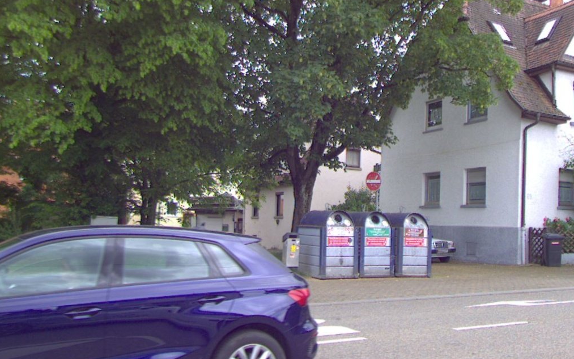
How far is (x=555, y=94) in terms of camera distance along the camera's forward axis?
2045cm

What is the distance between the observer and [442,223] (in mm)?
22643

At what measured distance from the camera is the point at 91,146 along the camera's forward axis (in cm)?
1500

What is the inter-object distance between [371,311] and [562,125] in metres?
14.7

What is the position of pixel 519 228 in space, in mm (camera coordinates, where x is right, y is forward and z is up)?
(8122, 19238, -1634)

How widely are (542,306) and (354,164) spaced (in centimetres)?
2576

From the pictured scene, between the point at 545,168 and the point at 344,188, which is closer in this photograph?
the point at 545,168

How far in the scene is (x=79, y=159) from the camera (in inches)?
634

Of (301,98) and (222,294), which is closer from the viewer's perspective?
(222,294)

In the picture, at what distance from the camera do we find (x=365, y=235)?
14302mm

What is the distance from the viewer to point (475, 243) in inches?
822

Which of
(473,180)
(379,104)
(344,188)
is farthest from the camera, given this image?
(344,188)

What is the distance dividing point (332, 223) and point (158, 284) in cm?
1001

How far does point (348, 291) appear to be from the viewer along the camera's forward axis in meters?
11.5

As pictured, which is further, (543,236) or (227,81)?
(543,236)

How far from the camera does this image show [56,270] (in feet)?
13.7

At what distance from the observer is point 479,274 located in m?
15.3

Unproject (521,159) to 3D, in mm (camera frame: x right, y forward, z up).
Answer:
(8239, 19447, 688)

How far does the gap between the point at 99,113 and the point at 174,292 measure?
1136 cm

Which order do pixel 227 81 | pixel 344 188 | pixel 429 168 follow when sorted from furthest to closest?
1. pixel 344 188
2. pixel 429 168
3. pixel 227 81

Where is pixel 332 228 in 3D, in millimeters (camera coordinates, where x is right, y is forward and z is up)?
(1158, 13903, -1197)

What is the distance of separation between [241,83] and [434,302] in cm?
778

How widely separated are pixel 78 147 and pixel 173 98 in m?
2.77
